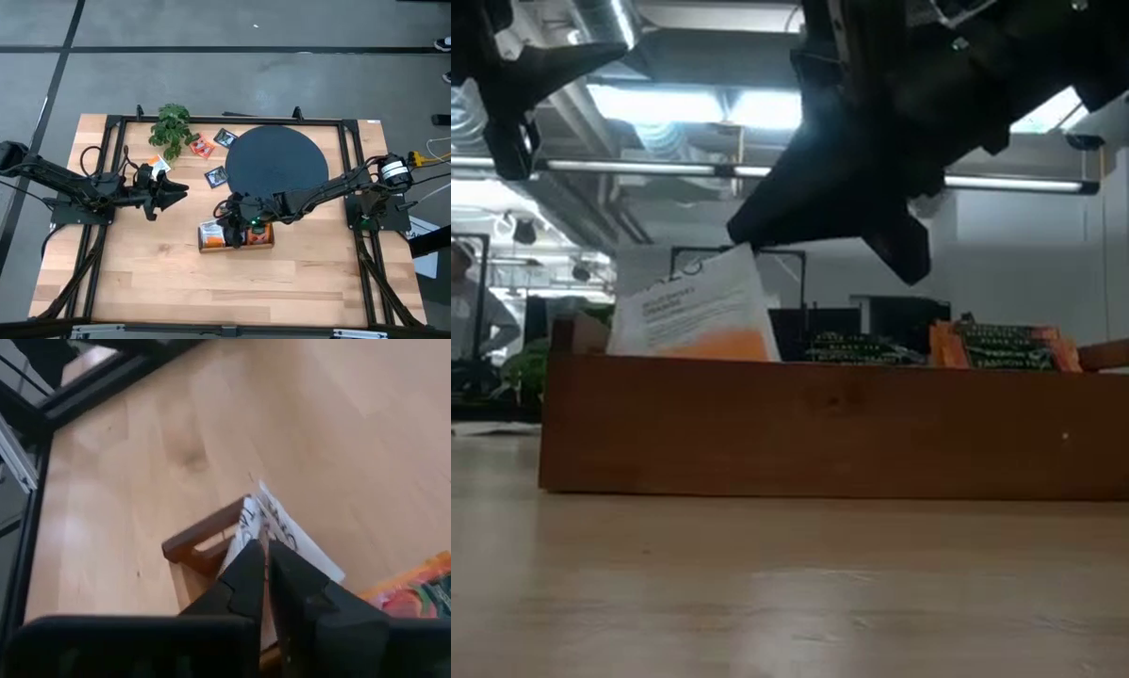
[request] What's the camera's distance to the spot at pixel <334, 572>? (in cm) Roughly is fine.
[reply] That's 13 cm.
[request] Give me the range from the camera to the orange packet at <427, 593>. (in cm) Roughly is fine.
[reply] Roughly 17 cm.
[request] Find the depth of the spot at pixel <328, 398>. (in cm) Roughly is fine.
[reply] Approximately 28 cm.
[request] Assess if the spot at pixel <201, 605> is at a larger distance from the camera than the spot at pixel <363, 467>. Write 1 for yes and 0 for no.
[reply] 0
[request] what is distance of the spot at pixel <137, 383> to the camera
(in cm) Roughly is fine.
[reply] Roughly 44 cm.
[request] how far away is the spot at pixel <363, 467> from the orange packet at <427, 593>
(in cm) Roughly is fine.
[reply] The distance is about 10 cm.
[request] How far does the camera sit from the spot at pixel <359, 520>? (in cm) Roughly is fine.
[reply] Its depth is about 21 cm.
